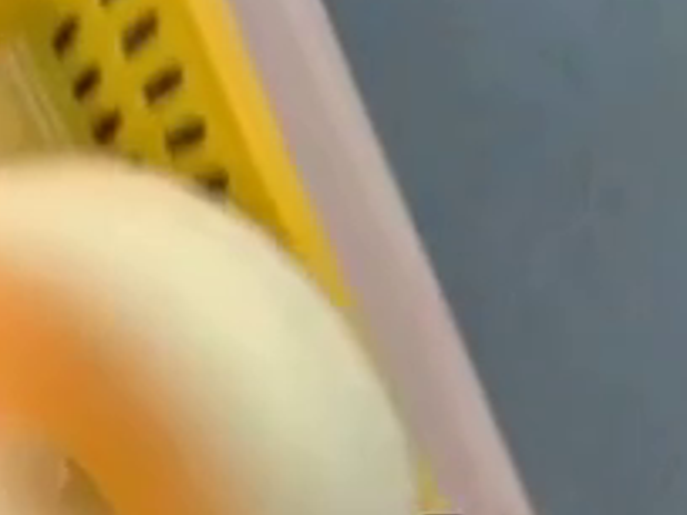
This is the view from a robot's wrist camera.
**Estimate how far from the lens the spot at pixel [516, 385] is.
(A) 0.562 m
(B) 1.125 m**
B

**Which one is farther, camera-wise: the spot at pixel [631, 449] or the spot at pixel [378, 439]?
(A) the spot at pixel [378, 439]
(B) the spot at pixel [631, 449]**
B

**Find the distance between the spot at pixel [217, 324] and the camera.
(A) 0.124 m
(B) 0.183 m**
A

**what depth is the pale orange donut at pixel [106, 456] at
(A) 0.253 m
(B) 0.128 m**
B

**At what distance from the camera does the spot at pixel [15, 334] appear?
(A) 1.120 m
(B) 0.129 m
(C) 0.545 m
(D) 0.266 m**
B

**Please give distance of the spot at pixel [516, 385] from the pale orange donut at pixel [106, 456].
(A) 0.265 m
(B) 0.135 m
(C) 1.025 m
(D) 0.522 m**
C

